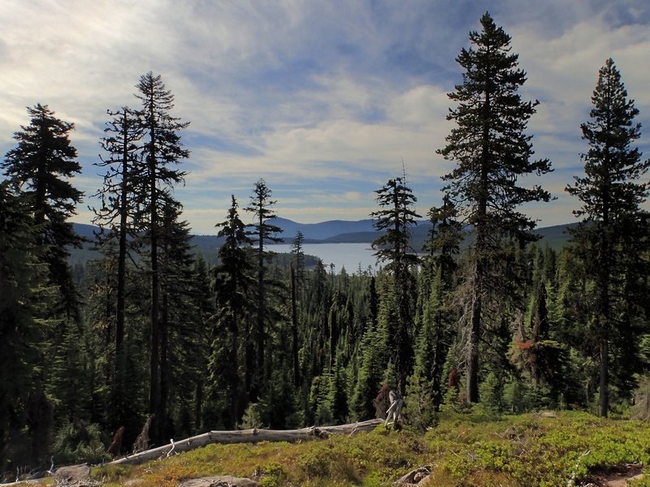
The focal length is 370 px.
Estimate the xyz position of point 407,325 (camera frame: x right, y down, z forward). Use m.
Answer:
(4.61, 4.61, 20.53)

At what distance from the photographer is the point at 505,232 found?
13.7 metres

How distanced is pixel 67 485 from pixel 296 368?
26.9 m

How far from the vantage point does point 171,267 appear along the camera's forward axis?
17.7m

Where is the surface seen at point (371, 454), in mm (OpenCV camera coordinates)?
(1116, 5058, 8781)

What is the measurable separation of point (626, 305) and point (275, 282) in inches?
729

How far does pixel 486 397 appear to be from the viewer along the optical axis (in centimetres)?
2931

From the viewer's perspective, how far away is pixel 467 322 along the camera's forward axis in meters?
14.8

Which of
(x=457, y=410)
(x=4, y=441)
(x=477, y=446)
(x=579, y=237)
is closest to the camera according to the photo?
(x=477, y=446)

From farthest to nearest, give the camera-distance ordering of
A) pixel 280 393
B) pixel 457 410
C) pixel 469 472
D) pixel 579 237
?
1. pixel 280 393
2. pixel 579 237
3. pixel 457 410
4. pixel 469 472

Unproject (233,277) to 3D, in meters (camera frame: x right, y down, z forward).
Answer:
(-5.33, 1.97, 21.42)

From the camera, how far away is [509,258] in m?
13.4

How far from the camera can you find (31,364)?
11234 millimetres

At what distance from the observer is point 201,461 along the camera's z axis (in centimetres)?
933

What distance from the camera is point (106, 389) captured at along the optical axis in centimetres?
1794

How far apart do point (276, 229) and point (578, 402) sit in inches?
1164

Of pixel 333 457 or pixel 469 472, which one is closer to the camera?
pixel 469 472

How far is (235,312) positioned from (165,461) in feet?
39.1

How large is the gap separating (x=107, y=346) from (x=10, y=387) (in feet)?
49.5

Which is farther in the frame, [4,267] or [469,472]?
[4,267]

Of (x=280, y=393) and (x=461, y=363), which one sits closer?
(x=461, y=363)

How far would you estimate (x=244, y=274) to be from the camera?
22.0 metres

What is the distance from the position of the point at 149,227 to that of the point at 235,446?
1027 centimetres
